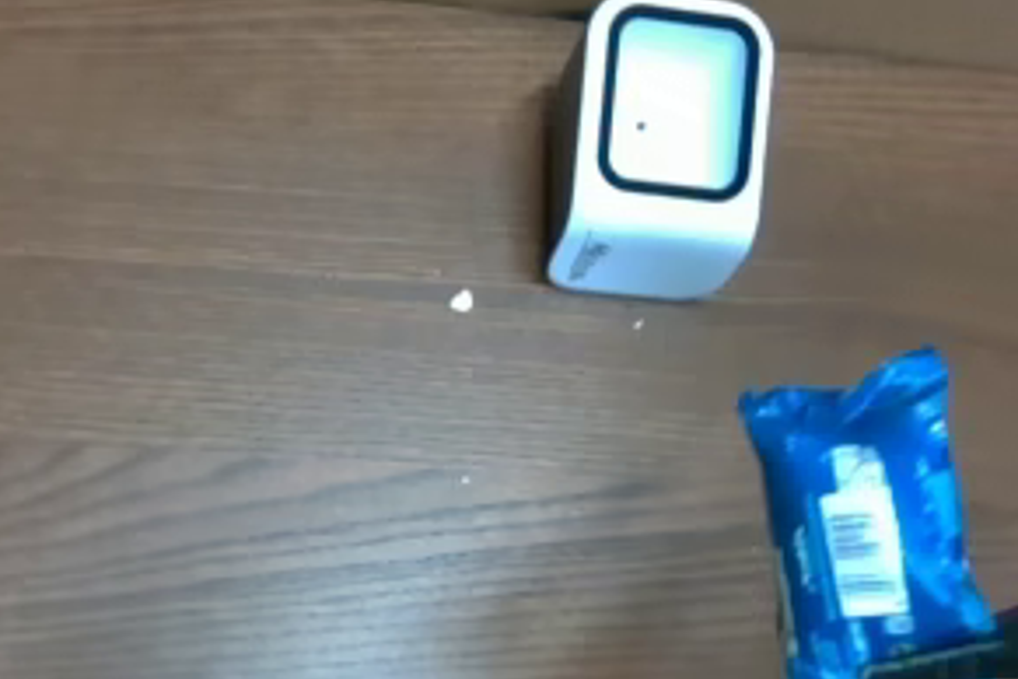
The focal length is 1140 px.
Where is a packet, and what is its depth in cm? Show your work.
Location: (855, 442)
Opposite edges: (790, 675), (982, 639)
Size in the image = √((982 - 790)² + (675 - 639)²) = 195 px
Physical size ≈ 5.2 cm
Distance = focal length · physical size / size in the image = 1140 · 5.2 / 195 = 30.4 cm
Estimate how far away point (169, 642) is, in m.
0.488
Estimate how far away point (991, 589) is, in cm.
55.1
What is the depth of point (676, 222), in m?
0.514
